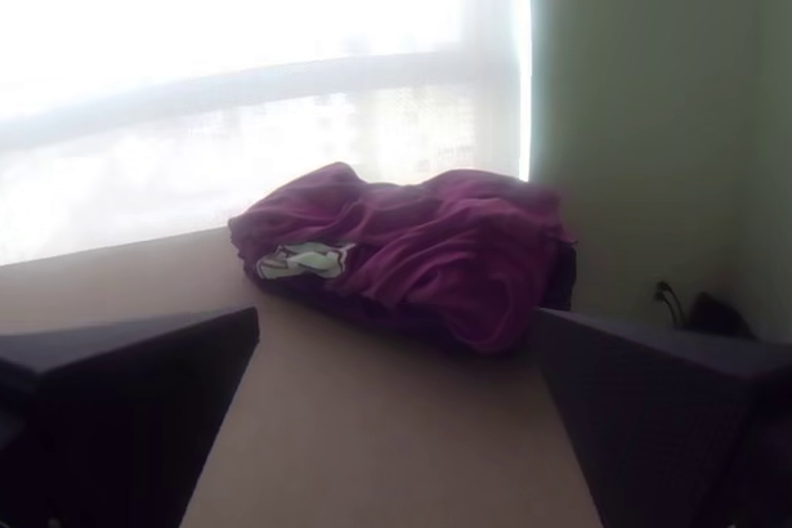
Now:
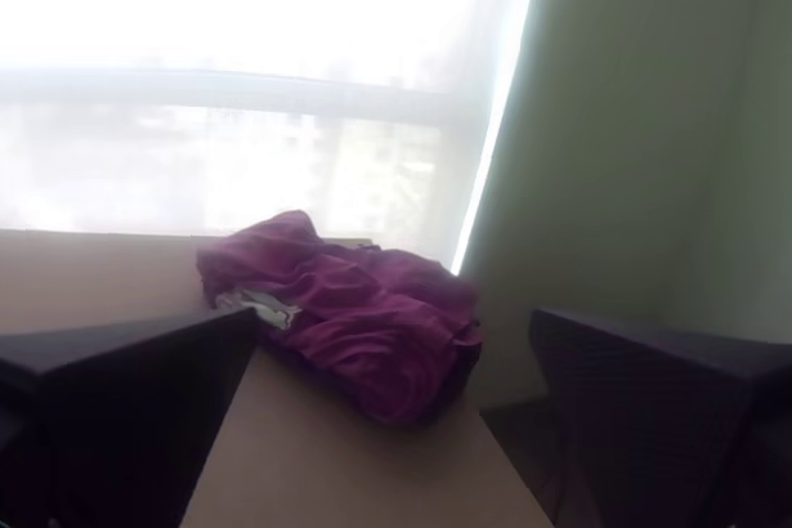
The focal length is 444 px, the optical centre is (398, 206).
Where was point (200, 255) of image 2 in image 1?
[232, 224]
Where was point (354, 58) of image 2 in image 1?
[368, 25]
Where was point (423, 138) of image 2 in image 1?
[457, 95]
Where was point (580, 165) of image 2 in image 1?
[623, 96]
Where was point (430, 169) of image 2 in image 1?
[471, 123]
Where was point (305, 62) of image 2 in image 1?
[318, 39]
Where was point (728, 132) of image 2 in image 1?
[757, 39]
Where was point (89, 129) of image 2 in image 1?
[110, 154]
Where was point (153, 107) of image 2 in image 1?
[172, 117]
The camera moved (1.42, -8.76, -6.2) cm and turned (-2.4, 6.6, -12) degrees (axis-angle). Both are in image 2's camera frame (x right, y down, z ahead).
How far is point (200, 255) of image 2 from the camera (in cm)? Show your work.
In image 1: (232, 224)
Lens distortion: too large to triangulate
Depth by eye ≈ 43.8 cm
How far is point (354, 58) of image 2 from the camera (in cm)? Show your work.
In image 1: (368, 25)
Lens distortion: too large to triangulate
Depth by eye ≈ 75.2 cm
